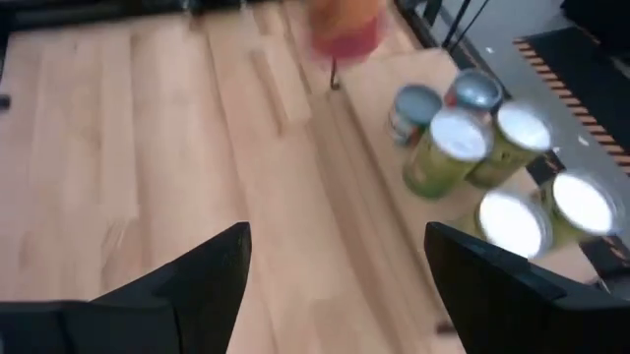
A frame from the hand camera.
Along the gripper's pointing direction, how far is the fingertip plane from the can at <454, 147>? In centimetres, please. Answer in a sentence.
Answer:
The can at <454, 147> lies ahead of the gripper tips, along the gripper axis, by 22.8 centimetres.
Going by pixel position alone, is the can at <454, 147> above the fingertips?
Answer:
Yes.
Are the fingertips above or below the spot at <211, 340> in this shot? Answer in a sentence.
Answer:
In the shot, the fingertips are above the spot at <211, 340>.
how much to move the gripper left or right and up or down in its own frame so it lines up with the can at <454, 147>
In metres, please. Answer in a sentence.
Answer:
The sideways and vertical offset from the gripper's axis to the can at <454, 147> is 0.135 metres to the right and 0.029 metres down.
